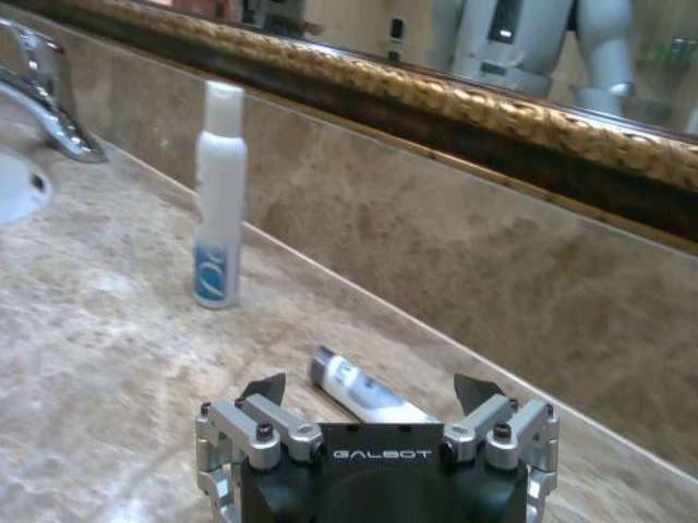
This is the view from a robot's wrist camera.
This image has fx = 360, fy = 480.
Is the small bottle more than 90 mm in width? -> Nope.
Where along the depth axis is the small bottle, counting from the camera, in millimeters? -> 283
